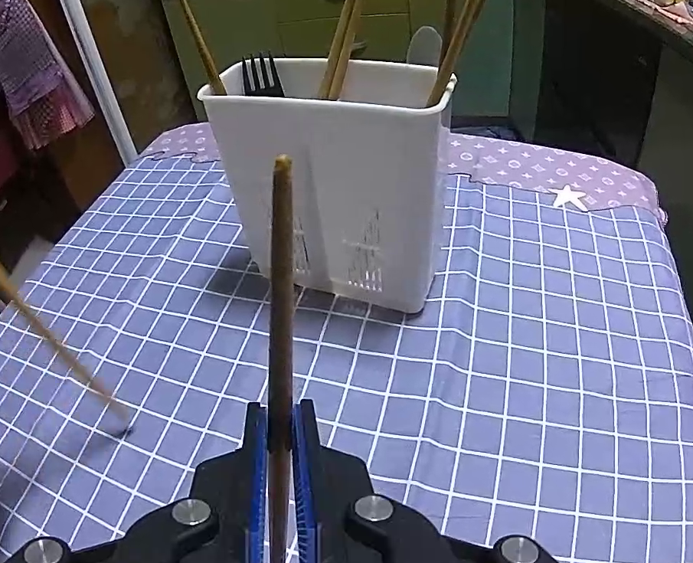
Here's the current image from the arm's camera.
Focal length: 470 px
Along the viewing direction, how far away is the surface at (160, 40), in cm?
148.5
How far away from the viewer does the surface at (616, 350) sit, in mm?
298
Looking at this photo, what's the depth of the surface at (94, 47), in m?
1.007
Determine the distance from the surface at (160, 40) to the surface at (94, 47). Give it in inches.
21.7
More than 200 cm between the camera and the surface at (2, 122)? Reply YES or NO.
NO
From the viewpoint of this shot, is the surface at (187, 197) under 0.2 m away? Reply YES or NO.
NO
